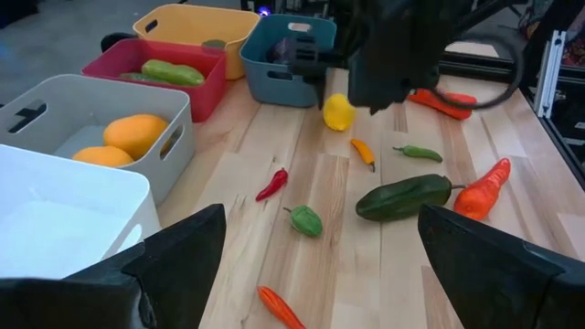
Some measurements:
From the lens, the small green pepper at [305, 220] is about 13 inches away.
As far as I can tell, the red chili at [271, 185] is 15 inches from the camera.
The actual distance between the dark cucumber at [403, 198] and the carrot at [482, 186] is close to 4 inches.
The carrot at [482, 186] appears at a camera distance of 14 inches.
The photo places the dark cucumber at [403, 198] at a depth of 13 inches.
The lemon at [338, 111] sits 17 inches from the camera.
